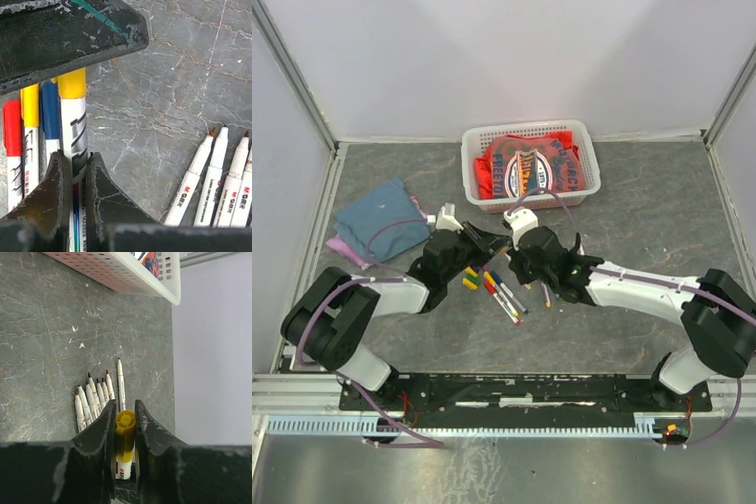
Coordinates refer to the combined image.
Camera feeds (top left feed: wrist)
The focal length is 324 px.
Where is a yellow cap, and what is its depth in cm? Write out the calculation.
Pixel: (71, 81)
Edge pixels: (57, 85), (85, 83)
Size in the image = sqrt((85 - 57)**2 + (85 - 83)**2) = 28 px
Physical size ~ 1.1 cm
Depth = focal length * physical size / size in the image = 324 * 1.1 / 28 = 12.7 cm
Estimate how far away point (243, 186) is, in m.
0.22
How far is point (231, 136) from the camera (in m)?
0.23
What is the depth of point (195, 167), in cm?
22.5
